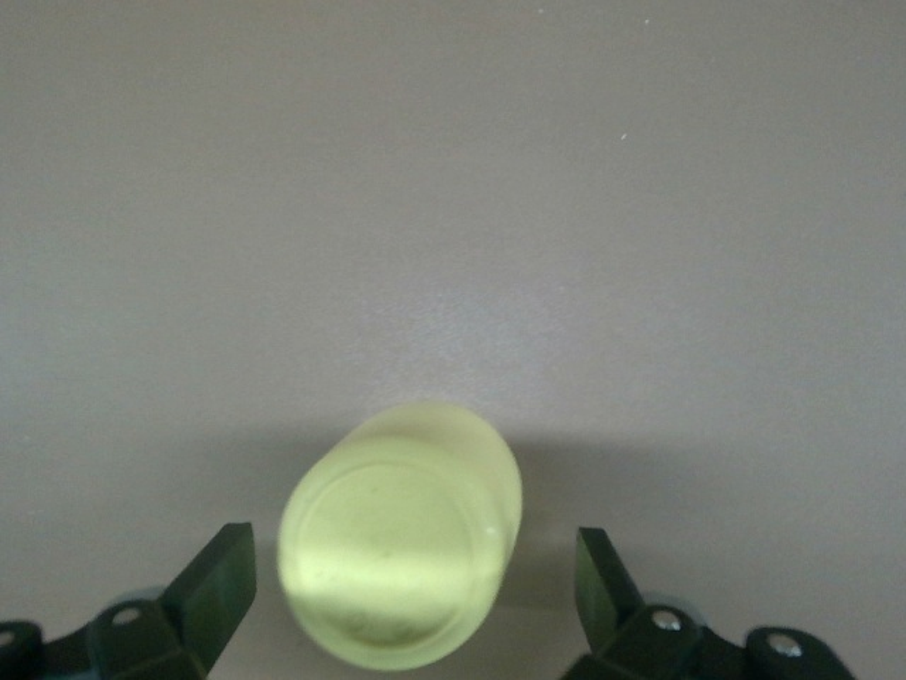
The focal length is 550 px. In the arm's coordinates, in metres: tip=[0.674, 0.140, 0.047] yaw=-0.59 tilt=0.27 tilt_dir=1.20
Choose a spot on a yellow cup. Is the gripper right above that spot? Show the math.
Yellow cup: pixel (401, 523)
Going straight down, the gripper lands at: (420, 541)
Gap right in the image ≈ 0.000 m
Gap up in the image ≈ 0.012 m
Image right, in the arm's axes = (cos(yaw), sin(yaw)) = (cos(-0.59), sin(-0.59)) = (0.831, -0.556)
Image up, in the arm's axes = (-sin(yaw), cos(yaw)) = (0.556, 0.831)
Move = gap right * image right + gap up * image up = 0.000 * (0.831, -0.556) + 0.012 * (0.556, 0.831) = (0.007, 0.010) m
Goal = tip + move = (0.674, 0.140) + (0.007, 0.010) = (0.681, 0.150) m
Length of the move = sqrt(0.007^2 + 0.010^2) = 0.012 m
Lined up (within 0.02 m)? 0.012 < 0.02, so yes
